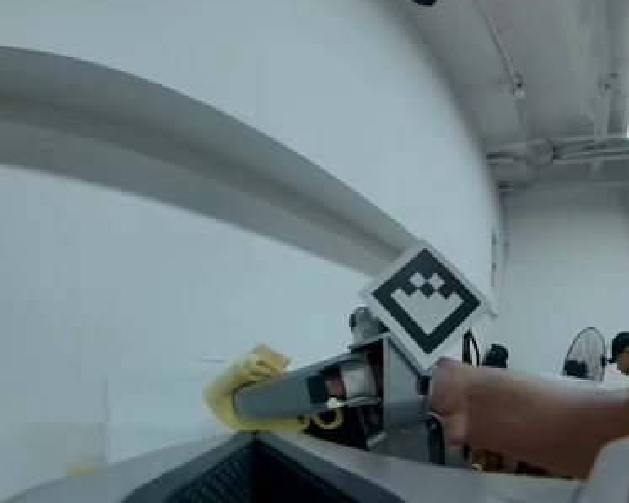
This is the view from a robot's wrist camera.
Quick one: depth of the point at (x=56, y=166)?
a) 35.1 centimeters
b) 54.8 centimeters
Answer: a
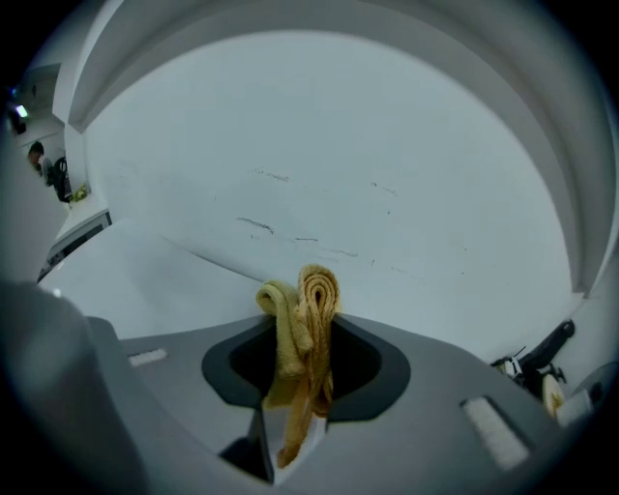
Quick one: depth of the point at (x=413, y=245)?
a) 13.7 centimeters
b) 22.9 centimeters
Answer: b
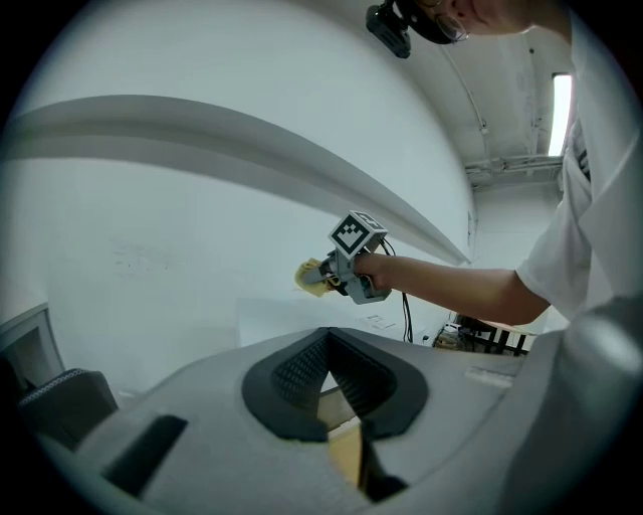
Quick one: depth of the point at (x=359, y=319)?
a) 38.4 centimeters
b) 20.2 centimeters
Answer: a
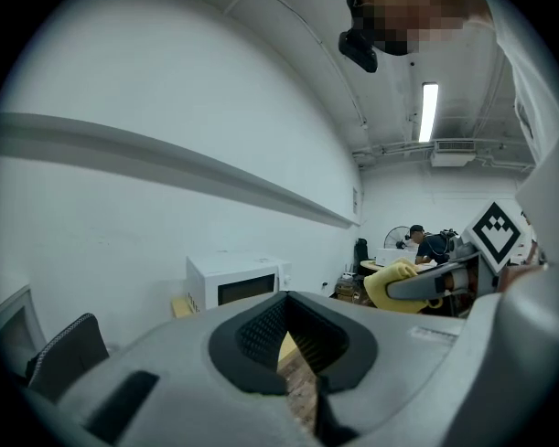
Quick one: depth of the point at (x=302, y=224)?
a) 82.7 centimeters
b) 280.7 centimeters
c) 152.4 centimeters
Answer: c
